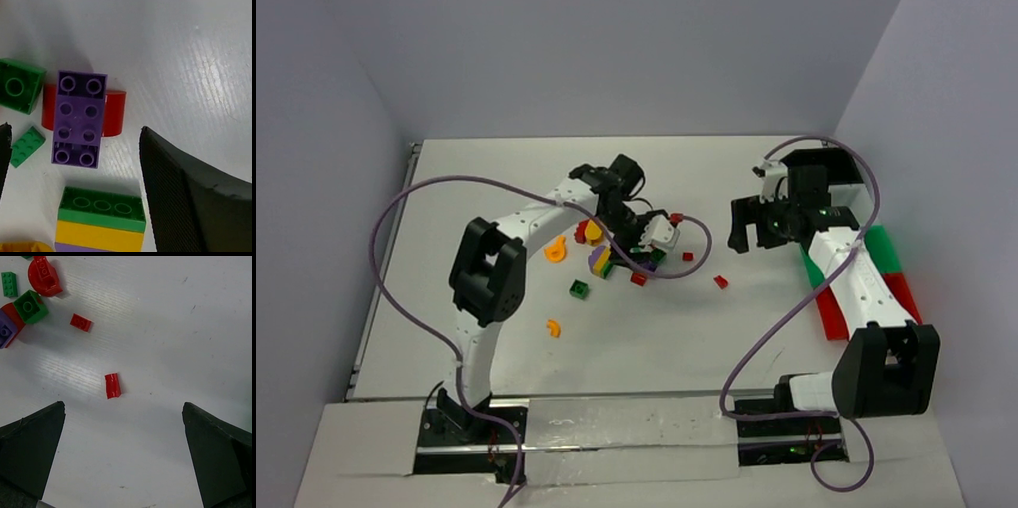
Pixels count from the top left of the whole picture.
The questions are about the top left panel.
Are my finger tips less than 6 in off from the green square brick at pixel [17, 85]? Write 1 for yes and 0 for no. 1
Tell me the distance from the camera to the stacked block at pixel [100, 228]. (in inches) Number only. 8.1
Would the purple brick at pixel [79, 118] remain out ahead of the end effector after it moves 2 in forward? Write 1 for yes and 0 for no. 0
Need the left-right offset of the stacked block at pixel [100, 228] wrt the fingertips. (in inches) 0.7 to the right
